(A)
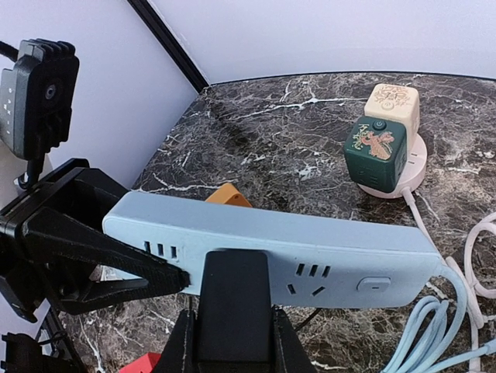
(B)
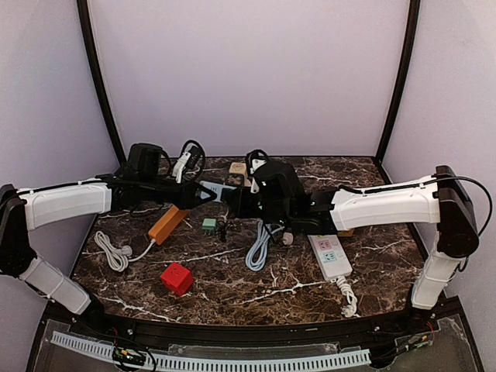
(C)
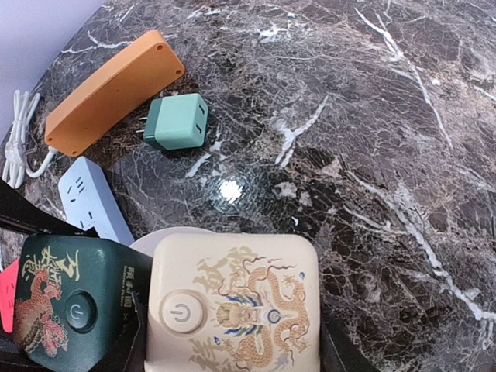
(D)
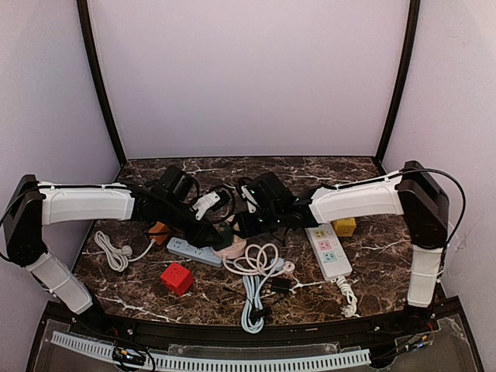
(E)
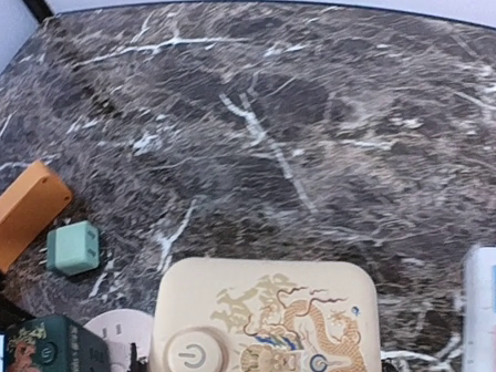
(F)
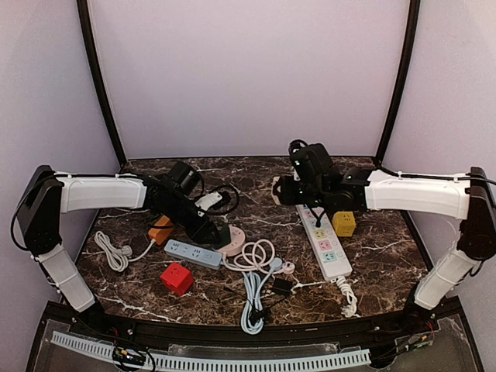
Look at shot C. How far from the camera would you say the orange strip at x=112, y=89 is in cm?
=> About 21.6 cm.
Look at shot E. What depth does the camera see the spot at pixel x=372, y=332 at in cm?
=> About 8.2 cm.
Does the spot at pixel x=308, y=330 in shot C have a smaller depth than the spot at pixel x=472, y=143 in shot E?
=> Yes.
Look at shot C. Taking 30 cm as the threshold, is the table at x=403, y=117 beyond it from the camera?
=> No.
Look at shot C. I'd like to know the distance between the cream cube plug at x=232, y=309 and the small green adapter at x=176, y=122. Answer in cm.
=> About 15.5 cm.
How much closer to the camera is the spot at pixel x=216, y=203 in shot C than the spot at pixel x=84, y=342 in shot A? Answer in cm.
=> 18.3 cm.
